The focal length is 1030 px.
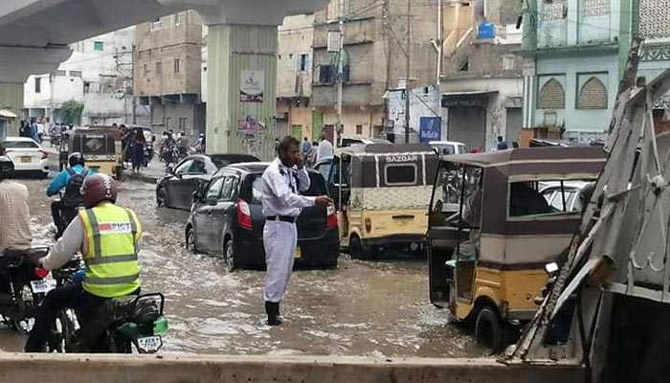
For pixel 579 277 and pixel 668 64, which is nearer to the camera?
pixel 579 277

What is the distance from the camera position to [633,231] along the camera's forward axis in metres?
5.21

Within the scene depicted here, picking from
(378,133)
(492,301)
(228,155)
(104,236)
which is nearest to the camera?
(104,236)

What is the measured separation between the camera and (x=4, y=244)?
9.33m

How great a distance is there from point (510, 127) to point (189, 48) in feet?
89.7

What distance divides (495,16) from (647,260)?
39389 millimetres

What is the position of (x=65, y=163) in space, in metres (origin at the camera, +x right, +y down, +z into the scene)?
(-8.49, -0.89, 32.53)

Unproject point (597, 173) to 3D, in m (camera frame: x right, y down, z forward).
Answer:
(2.27, -0.15, 8.93)

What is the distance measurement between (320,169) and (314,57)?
1267 inches

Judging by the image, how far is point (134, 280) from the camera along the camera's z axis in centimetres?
693

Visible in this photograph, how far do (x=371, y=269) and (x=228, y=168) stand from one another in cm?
261

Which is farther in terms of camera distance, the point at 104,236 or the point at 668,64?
the point at 668,64

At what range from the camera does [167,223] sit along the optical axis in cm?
2128

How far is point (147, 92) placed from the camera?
216 feet

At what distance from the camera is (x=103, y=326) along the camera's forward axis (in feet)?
22.5

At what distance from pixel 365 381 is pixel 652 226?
5.65ft

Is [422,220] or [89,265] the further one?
[422,220]

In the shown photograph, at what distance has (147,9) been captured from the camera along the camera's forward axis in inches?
1292

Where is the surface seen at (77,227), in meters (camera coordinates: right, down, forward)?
(-1.70, 0.24, 6.81)

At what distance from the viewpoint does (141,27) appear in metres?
67.1

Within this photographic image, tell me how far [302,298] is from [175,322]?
81.8 inches

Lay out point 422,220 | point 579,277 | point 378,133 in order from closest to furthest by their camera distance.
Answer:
point 579,277 → point 422,220 → point 378,133

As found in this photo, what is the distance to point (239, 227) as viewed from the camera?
1398cm
